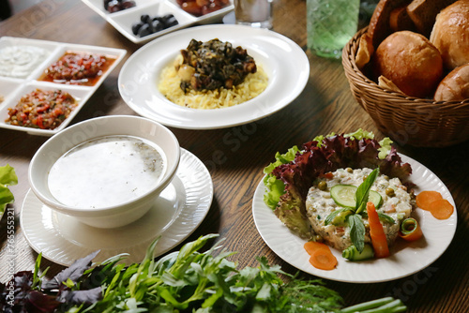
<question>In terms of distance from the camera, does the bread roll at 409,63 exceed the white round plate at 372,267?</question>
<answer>Yes</answer>
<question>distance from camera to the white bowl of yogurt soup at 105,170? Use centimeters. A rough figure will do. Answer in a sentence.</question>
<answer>The distance between the lens and the white bowl of yogurt soup at 105,170 is 80 cm.</answer>
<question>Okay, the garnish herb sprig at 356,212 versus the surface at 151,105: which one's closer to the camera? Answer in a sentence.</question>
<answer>Of the two, the garnish herb sprig at 356,212 and the surface at 151,105, the one nearest the camera is the garnish herb sprig at 356,212.</answer>
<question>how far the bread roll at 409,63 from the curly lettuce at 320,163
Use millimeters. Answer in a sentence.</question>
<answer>A string stretched from the bread roll at 409,63 to the curly lettuce at 320,163 would measure 175 mm.</answer>
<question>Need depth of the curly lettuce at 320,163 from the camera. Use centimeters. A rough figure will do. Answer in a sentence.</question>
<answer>In camera coordinates, the curly lettuce at 320,163 has a depth of 80 cm.</answer>
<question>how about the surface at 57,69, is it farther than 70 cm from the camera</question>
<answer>Yes</answer>
